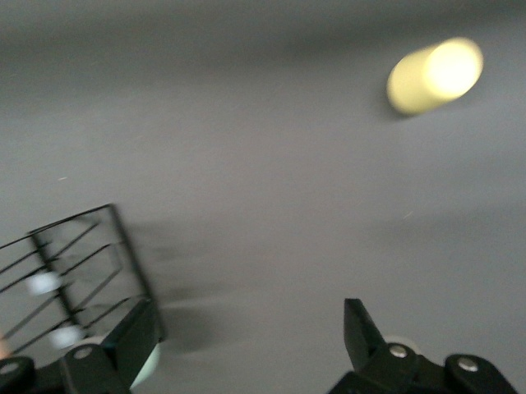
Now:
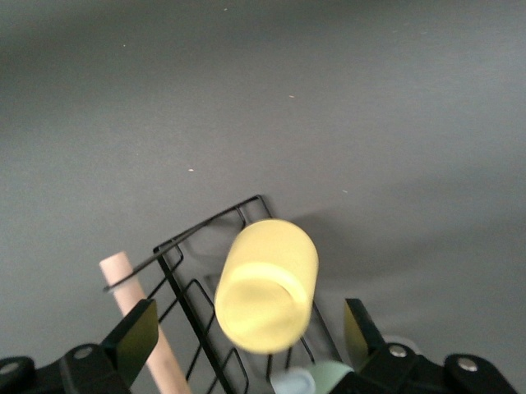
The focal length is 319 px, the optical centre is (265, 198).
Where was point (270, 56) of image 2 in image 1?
[125, 103]
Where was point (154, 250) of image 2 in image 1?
[31, 232]
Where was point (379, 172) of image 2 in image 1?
[196, 200]
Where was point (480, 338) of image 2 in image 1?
[256, 320]
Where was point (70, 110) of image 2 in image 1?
out of view
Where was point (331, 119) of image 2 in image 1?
[165, 157]
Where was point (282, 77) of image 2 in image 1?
[132, 121]
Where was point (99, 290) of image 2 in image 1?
out of view
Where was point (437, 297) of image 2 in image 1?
[230, 290]
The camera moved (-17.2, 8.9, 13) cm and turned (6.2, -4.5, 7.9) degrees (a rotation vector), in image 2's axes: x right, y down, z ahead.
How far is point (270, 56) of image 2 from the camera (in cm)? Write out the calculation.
Match in image 1: (125, 103)
Lens distortion: small
Corrected for the turn = (125, 103) rotated by (-6.2, 4.5, -7.9) degrees = (148, 159)
Disparity in x = 148 - 270 = -122 px
Pixels from centre = 148 - 265 = -117 px
Depth = (focal length * move right - pixels from centre * move ahead) / disparity = (319 * (-17.2) - (-117) * 13) / (-122) = (-5486.8 - (-1521)) / (-122) = -3965.8 / (-122) = 32.5 cm
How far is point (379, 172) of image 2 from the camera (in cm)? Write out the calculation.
Match in image 1: (196, 200)
Lens distortion: small
Corrected for the turn = (196, 200) rotated by (-6.2, 4.5, -7.9) degrees = (225, 242)
Disparity in x = 225 - 379 = -154 px
Pixels from centre = 225 - 265 = -40 px
Depth = (focal length * move right - pixels from centre * move ahead) / disparity = (319 * (-17.2) - (-40) * 13) / (-154) = (-5486.8 - (-520)) / (-154) = -4966.8 / (-154) = 32.3 cm
